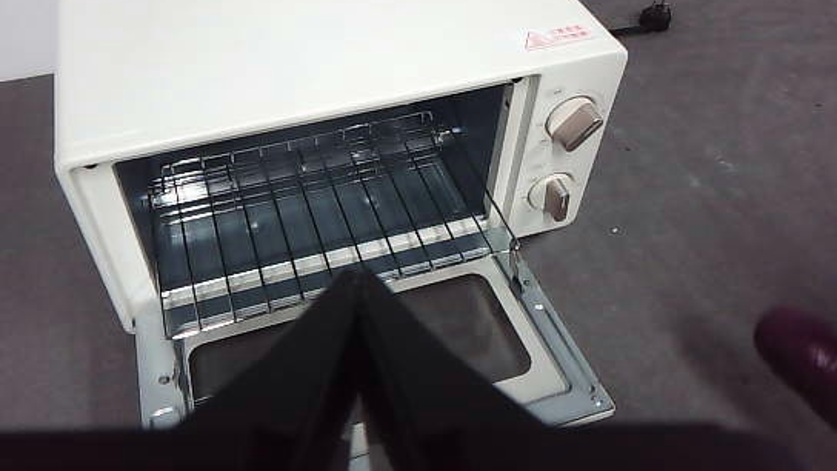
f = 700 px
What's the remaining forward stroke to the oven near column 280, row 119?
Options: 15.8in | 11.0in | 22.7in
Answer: 11.0in
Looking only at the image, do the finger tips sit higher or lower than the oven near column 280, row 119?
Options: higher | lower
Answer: lower
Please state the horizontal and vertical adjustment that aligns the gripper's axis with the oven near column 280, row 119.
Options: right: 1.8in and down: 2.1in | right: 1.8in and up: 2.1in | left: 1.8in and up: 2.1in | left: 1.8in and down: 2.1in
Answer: left: 1.8in and down: 2.1in
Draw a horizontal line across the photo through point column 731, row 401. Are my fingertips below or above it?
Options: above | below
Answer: above
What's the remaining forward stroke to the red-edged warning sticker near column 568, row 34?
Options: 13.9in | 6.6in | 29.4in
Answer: 13.9in
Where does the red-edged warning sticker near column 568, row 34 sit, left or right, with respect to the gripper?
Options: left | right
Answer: right
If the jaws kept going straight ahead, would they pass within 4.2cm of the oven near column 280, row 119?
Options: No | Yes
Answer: No
